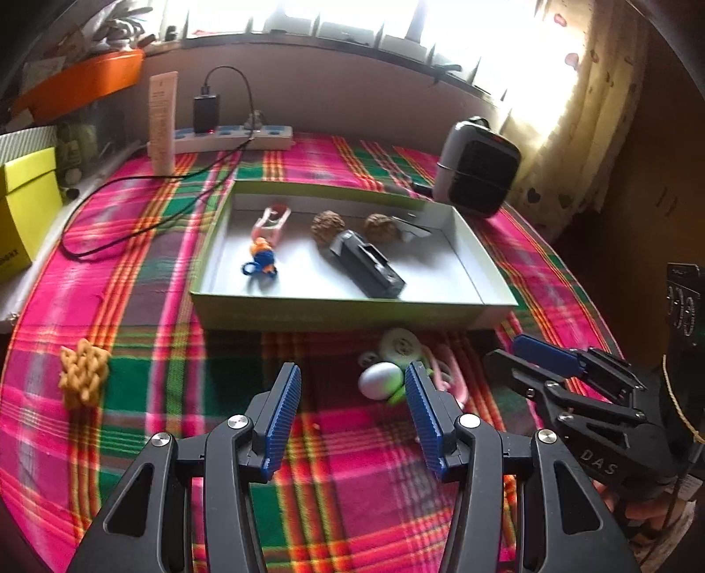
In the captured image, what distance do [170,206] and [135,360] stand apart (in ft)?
0.604

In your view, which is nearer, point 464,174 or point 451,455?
point 451,455

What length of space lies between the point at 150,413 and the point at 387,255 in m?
0.230

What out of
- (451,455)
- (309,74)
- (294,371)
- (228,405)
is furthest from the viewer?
(309,74)

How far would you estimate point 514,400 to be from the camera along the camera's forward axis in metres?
0.178

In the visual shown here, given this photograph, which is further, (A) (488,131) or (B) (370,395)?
(A) (488,131)

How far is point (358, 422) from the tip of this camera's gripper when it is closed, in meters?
0.041

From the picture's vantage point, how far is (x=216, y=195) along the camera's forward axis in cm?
26.4

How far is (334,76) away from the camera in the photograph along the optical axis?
1.411 ft

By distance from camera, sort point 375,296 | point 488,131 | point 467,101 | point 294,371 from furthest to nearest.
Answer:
point 467,101, point 488,131, point 375,296, point 294,371

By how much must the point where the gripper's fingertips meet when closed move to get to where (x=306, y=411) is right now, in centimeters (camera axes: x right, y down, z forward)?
(-2.6, 3.0, 1.5)

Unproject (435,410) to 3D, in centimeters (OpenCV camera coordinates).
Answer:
(2.8, 3.7, 8.2)

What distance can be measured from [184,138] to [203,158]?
65 millimetres

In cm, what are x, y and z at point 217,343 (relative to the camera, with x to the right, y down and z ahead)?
(-8.7, 2.8, 15.7)

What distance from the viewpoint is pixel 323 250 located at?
0.237 m

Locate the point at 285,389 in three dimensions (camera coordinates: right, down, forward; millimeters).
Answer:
(-25, 34, 97)

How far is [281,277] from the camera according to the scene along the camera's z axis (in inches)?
8.07

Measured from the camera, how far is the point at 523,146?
583 millimetres

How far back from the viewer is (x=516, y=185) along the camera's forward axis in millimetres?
688

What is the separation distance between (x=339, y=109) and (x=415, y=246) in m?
0.431

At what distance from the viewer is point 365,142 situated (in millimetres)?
504

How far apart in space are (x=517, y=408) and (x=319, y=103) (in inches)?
24.41

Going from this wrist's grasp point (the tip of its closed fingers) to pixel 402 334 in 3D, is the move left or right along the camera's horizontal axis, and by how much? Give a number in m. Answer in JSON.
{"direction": "right", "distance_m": 0.033}

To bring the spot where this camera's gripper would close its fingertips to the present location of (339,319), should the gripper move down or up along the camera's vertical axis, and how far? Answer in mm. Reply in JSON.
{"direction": "up", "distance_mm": 22}

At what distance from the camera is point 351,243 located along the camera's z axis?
21.6 cm
